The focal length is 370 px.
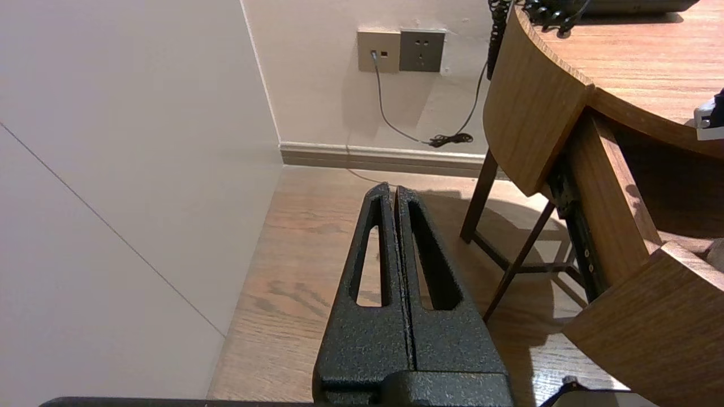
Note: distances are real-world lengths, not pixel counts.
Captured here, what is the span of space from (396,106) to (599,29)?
1.650 feet

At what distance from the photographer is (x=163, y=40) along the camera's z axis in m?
0.484

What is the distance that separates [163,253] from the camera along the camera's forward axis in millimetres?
528

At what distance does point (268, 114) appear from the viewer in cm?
87.1

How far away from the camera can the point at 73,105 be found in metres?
0.364

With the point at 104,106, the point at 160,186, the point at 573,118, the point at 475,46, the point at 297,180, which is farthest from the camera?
the point at 297,180

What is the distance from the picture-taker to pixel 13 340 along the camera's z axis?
0.324 m

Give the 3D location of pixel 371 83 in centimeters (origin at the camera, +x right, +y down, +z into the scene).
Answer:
(1.9, -27.0, 78.5)

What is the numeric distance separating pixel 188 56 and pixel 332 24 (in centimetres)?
28.1

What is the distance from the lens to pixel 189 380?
0.627m

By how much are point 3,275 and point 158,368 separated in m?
0.285

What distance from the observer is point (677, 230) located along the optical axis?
1.049 feet

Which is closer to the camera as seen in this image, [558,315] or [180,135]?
[180,135]

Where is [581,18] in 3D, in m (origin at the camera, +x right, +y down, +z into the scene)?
(0.218, -0.191, 0.362)

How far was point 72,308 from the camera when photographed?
382 millimetres

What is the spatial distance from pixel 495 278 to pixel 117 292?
0.715 metres

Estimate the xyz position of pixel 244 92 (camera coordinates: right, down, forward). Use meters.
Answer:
(-0.237, -0.233, 0.733)

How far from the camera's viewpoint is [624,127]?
1.068 feet

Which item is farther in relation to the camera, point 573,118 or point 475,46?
point 475,46

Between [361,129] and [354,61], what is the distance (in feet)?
0.603

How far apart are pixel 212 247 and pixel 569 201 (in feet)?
1.886

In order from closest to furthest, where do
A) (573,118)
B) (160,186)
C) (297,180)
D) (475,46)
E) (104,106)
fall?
(573,118), (104,106), (160,186), (475,46), (297,180)

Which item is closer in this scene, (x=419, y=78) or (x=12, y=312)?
(x=12, y=312)
